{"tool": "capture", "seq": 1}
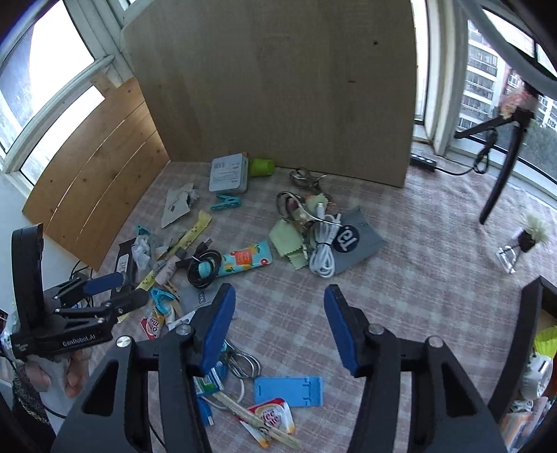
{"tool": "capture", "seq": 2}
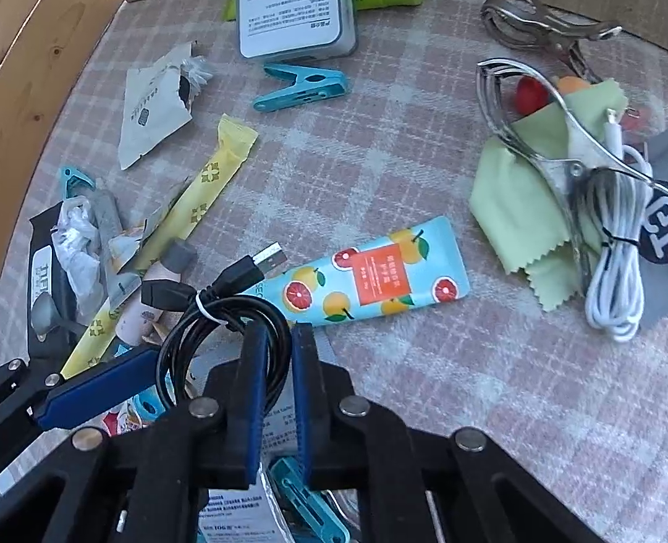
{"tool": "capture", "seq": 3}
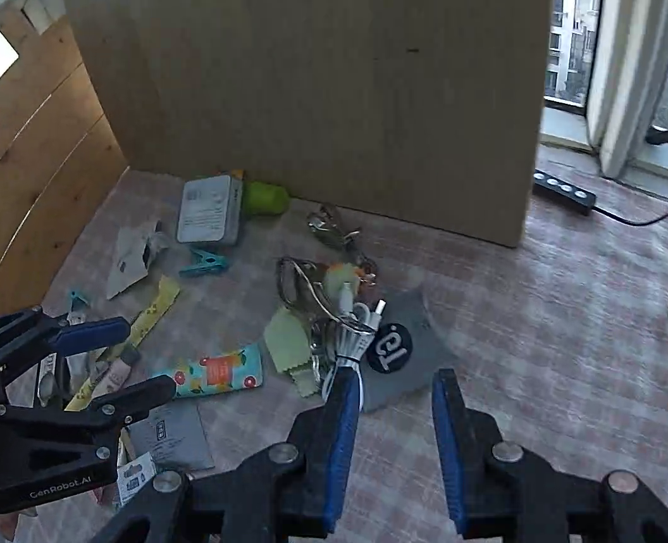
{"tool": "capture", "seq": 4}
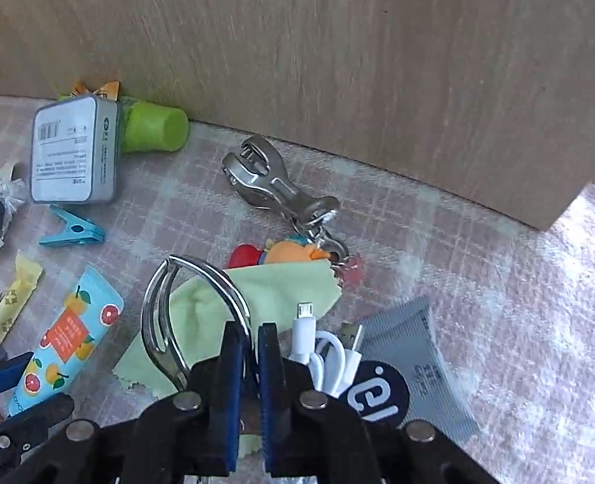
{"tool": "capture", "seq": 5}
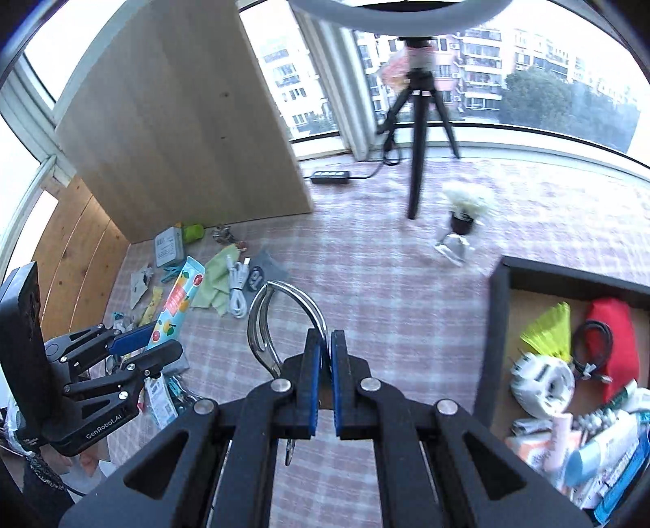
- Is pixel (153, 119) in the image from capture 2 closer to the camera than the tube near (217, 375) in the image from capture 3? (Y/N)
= Y
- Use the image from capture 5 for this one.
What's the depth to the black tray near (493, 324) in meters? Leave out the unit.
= 0.199
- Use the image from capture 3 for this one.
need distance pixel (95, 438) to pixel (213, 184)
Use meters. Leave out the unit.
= 0.268
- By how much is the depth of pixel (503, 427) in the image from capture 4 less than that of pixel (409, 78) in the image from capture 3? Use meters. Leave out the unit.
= 0.092
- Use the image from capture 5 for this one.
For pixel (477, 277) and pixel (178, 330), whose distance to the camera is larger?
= pixel (477, 277)
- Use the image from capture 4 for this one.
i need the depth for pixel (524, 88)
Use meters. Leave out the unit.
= 0.101
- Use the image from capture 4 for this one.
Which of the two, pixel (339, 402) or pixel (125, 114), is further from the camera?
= pixel (125, 114)
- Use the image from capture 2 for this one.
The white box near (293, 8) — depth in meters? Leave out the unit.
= 0.171
